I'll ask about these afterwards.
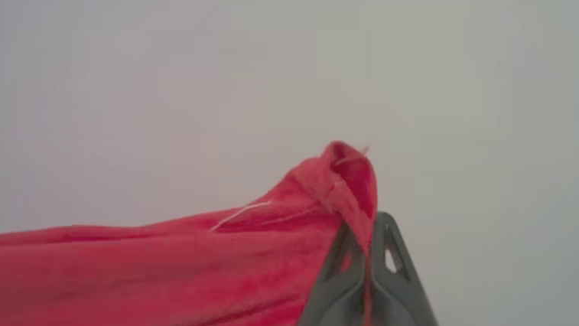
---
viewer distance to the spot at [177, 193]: 32 cm
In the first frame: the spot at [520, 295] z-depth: 31 cm
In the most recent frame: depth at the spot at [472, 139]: 28 cm
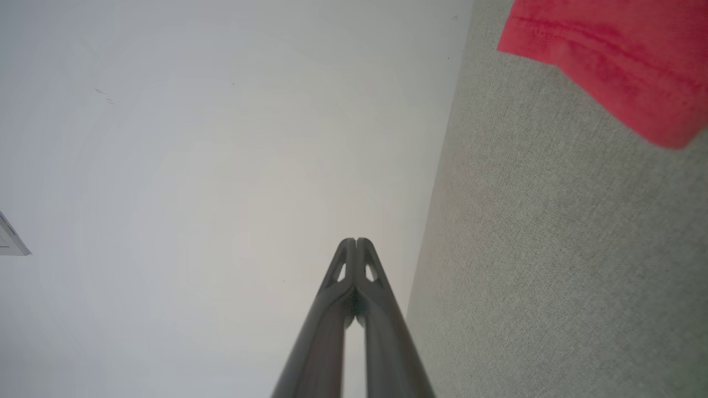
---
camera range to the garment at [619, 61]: 10 cm
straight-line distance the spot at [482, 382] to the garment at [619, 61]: 27 cm
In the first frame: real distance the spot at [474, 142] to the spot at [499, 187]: 4 cm
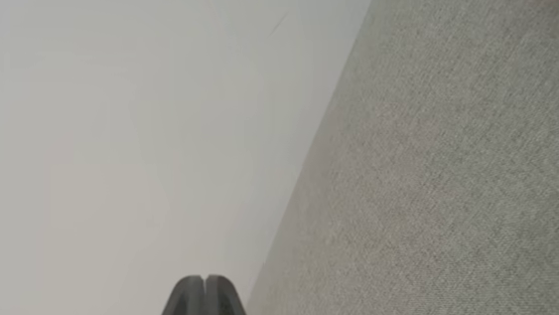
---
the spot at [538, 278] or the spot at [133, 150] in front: the spot at [538, 278]
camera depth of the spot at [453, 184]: 23 cm
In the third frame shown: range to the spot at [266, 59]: 59 cm
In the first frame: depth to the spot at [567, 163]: 27 cm
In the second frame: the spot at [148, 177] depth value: 54 cm
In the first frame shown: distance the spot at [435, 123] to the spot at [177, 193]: 21 cm
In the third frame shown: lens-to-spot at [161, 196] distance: 62 cm
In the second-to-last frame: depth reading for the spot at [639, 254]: 12 cm
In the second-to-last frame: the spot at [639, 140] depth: 12 cm
